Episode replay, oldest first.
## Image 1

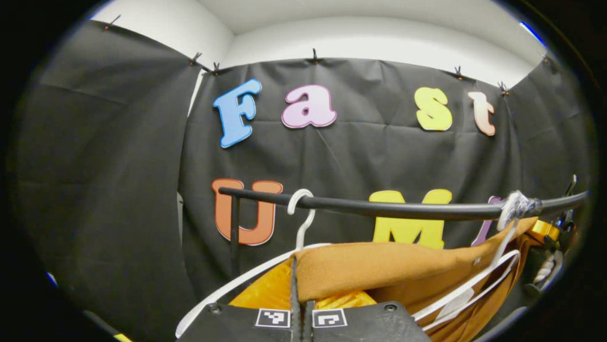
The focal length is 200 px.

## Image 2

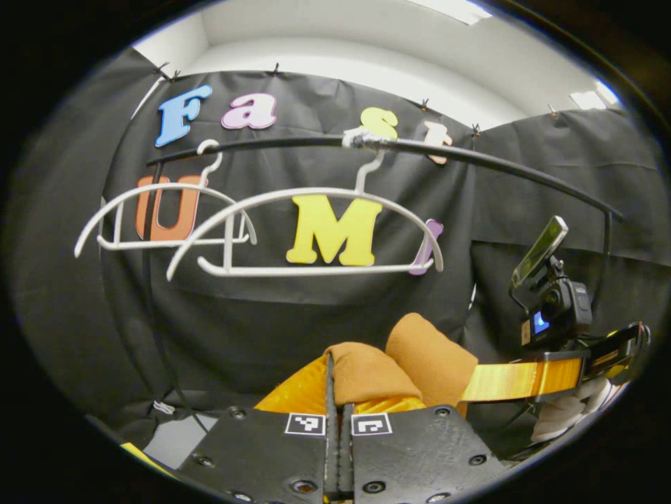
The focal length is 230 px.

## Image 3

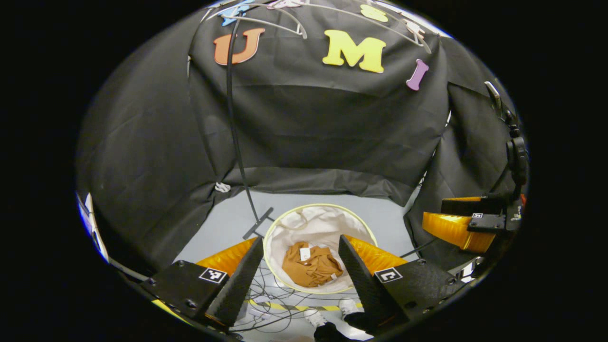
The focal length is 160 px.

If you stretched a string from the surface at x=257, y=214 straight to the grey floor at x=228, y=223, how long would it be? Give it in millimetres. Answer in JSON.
{"result_mm": 230}
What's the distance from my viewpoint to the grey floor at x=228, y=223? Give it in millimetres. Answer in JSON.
{"result_mm": 940}
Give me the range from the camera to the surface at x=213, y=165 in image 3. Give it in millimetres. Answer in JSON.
{"result_mm": 947}
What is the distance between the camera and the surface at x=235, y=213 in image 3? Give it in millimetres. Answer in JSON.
{"result_mm": 1007}
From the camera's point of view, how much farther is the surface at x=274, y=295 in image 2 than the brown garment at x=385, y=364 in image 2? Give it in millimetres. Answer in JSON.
{"result_mm": 607}
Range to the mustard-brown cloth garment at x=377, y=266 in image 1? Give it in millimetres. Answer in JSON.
{"result_mm": 108}
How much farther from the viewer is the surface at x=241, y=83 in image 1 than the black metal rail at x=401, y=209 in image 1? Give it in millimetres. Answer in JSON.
{"result_mm": 627}
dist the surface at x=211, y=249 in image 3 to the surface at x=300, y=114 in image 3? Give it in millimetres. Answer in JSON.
{"result_mm": 1113}
